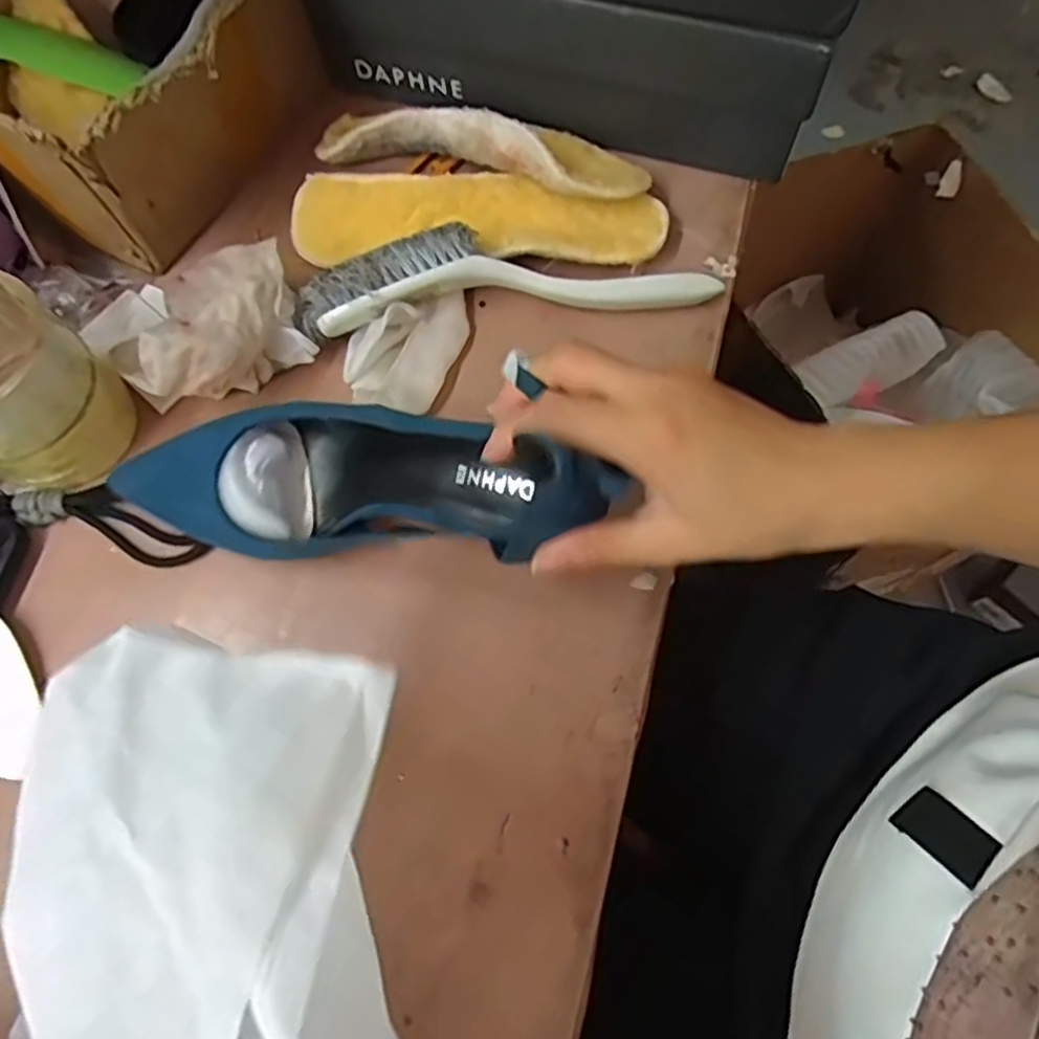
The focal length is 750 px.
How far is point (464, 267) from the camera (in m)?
0.40
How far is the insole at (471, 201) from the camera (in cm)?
44.6
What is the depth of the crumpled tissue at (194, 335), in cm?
40.1
